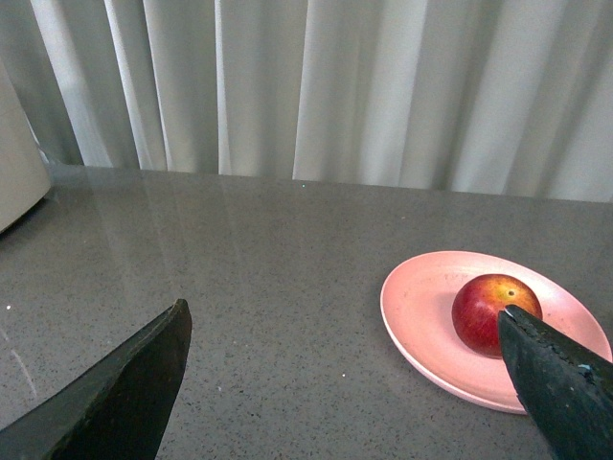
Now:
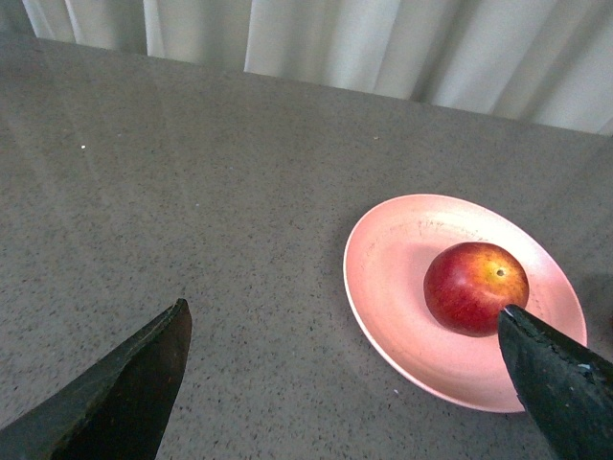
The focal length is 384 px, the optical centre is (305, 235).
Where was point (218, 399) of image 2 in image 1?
[282, 408]
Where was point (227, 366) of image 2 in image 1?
[289, 384]
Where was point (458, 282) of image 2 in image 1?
[476, 303]
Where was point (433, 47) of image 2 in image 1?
[443, 146]
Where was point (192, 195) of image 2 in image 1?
[255, 264]
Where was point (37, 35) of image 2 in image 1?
[141, 168]
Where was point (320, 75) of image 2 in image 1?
[353, 177]
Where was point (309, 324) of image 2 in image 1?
[356, 353]
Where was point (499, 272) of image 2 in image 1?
[510, 293]
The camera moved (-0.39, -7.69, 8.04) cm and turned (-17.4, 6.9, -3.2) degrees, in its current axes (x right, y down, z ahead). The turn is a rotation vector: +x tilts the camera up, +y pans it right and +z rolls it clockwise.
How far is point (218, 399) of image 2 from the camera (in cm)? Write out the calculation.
In image 1: (282, 408)
Lens distortion: small
Without the rotation = (282, 408) rotated by (17.4, -6.9, 3.2) degrees = (233, 280)
Shift in y = 280 − 399 = -119 px
Pixels from centre = 280 − 235 = 45 px
Depth = (focal length × move down − pixels from centre × move ahead) / shift = (384 × (-7.69) − 45 × 8.04) / (-119) = (-2952.96 − 361.8) / (-119) = -3314.76 / (-119) = 27.9 cm
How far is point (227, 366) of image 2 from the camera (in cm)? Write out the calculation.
In image 1: (289, 384)
Lens distortion: small
Without the rotation = (289, 384) rotated by (17.4, -6.9, 3.2) degrees = (240, 259)
Shift in y = 259 − 366 = -107 px
Pixels from centre = 259 − 235 = 24 px
Depth = (focal length × move down − pixels from centre × move ahead) / shift = (384 × (-7.69) − 24 × 8.04) / (-107) = (-2952.96 − 192.96) / (-107) = -3145.92 / (-107) = 29.4 cm
